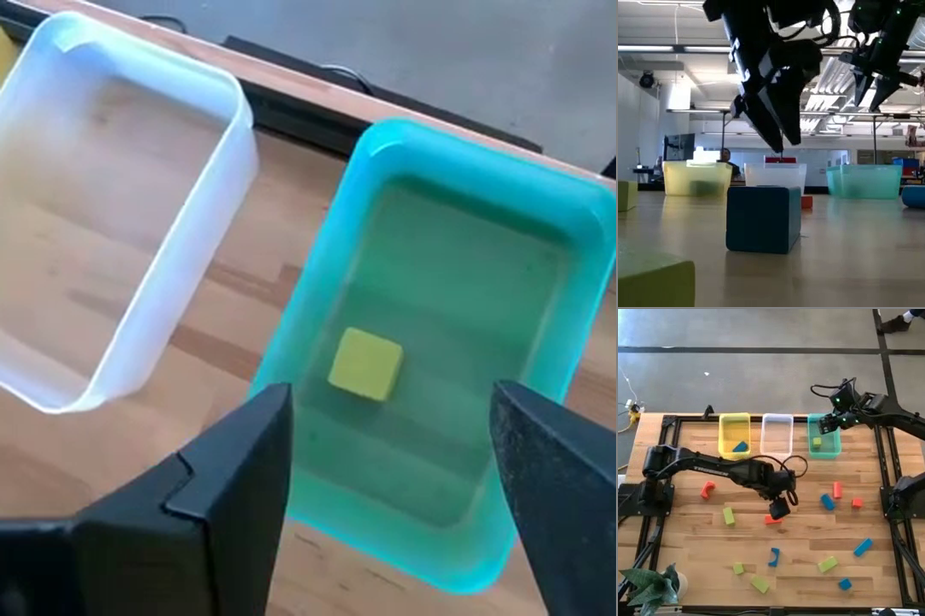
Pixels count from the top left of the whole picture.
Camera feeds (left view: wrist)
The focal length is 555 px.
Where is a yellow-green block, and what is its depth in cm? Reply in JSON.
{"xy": [367, 364], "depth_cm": 27.9}
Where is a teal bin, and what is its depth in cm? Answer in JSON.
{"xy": [567, 223], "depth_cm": 28.9}
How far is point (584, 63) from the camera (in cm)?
110.7
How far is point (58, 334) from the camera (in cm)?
33.5
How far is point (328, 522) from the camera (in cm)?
25.3
